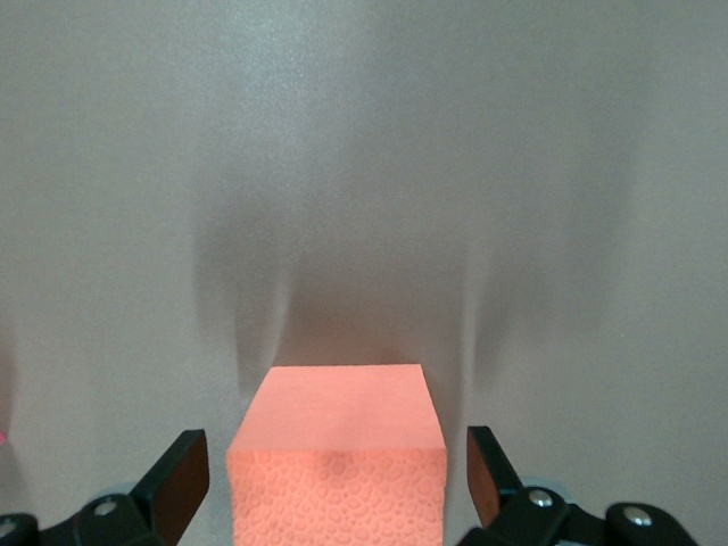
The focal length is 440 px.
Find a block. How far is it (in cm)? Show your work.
Pixel: (337, 457)
Edge pixels: (228, 455), (445, 455)
Apparent size = 445 - 228 = 217 px
True size: about 5.7 cm
Depth = focal length * true size / apparent size = 440 * 5.7 / 217 = 11.6 cm
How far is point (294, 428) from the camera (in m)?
0.12
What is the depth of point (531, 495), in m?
0.10
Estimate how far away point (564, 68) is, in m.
0.16
